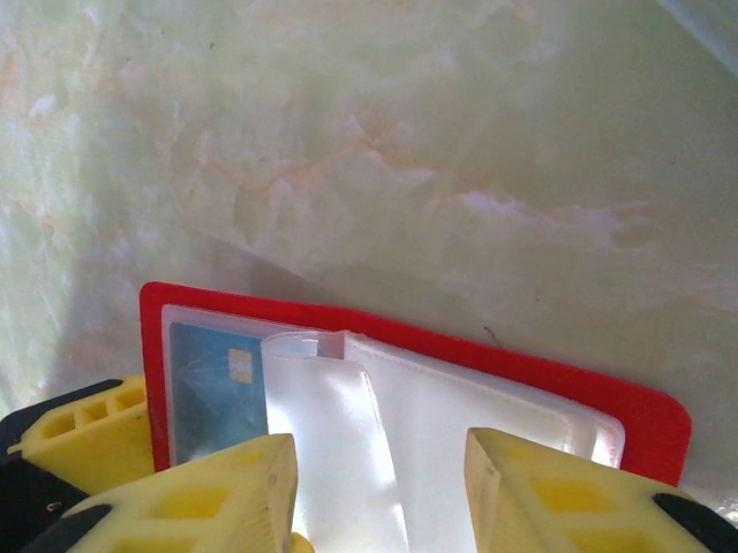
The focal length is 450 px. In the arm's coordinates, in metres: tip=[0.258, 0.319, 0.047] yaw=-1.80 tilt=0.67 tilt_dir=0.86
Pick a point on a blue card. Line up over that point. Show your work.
Blue card: at (219, 402)
Spot straight below the gripper: (434, 410)
Offset right in the picture ~ -0.072 m
Offset up in the picture ~ -0.011 m
Picture right, in the arm's axes = (cos(yaw), sin(yaw)) = (cos(-1.80), sin(-1.80)) = (-0.227, -0.974)
Picture up, in the arm's axes = (-sin(yaw), cos(yaw)) = (0.974, -0.227)
Move = offset right * picture right + offset up * picture up = -0.072 * (-0.227, -0.974) + (-0.011) * (0.974, -0.227) = (0.006, 0.073) m
Goal = tip + move = (0.258, 0.319) + (0.006, 0.073) = (0.264, 0.392) m
Distance to move = sqrt(0.006**2 + 0.073**2) = 0.073 m
Lined up to begin with (within 0.02 m)? 0.073 >= 0.02, so no
